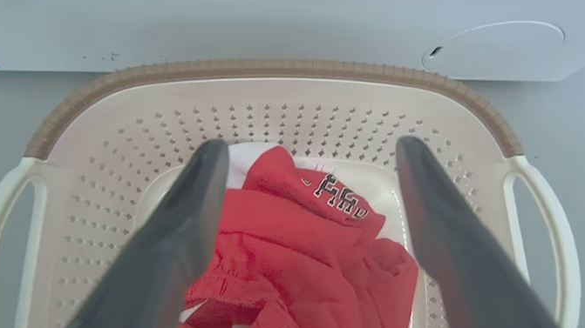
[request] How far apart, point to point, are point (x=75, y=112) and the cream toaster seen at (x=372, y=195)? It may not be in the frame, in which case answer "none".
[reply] none
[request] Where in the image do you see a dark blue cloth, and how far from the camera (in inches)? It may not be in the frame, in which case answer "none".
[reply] none
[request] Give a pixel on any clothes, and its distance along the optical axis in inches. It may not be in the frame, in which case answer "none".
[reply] (x=290, y=294), 11.6 inches
